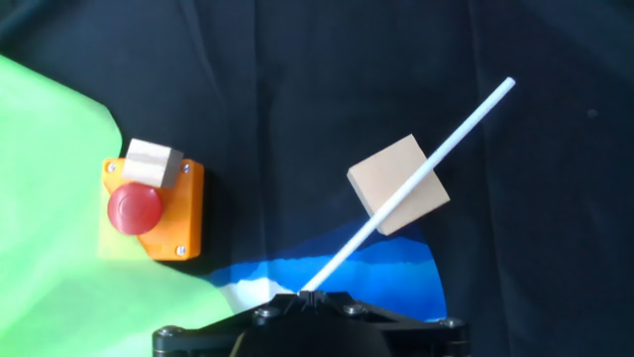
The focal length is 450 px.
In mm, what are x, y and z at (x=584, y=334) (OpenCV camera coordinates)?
(234, 141, 396)

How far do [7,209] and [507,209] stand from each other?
1.505 feet

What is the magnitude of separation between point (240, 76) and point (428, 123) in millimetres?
184

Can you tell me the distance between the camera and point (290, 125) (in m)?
0.422

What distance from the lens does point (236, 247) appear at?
409mm

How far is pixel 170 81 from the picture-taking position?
1.401 feet

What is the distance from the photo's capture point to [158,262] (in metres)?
0.383

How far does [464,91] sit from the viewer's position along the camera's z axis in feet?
1.388

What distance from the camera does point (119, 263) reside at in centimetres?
36.6

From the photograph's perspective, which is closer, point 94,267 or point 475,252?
point 94,267

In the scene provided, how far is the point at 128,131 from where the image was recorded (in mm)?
422

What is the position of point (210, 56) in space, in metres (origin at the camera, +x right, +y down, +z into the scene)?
(-0.105, -0.113, 0.429)

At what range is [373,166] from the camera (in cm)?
36.0

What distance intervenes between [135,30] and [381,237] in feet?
1.005

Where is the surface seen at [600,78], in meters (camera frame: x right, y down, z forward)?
(0.263, -0.090, 0.422)

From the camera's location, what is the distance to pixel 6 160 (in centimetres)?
41.7

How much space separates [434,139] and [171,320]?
0.940 feet

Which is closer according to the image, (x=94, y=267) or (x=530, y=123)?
(x=94, y=267)

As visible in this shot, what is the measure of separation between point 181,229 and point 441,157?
21.0 centimetres

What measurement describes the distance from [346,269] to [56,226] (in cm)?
26.0
